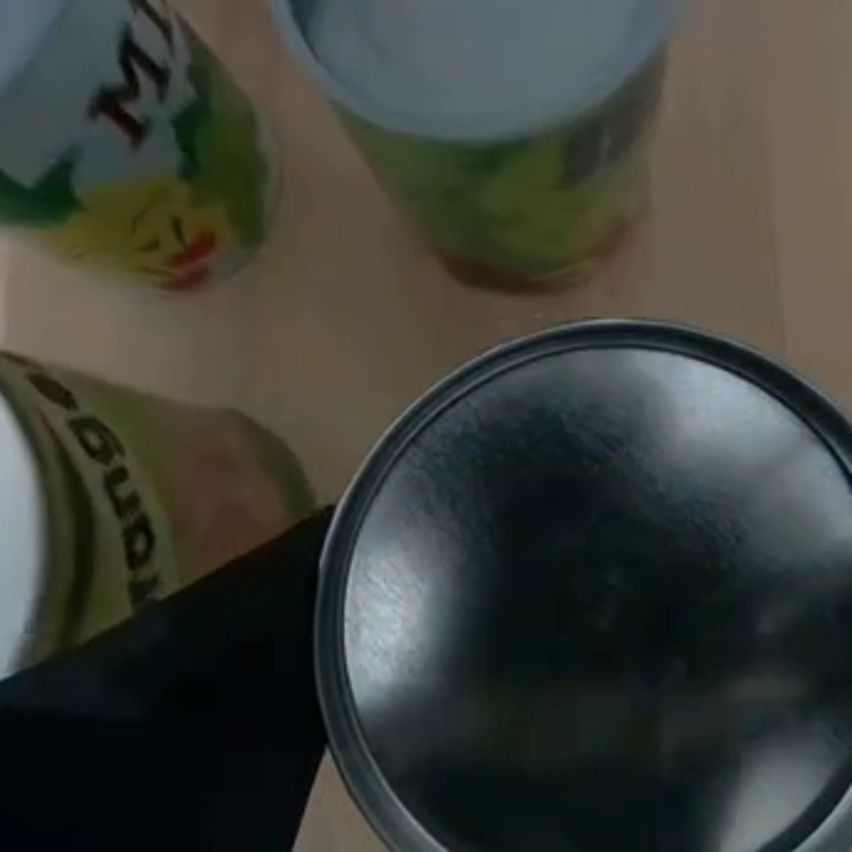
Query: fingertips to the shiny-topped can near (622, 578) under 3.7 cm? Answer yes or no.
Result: yes
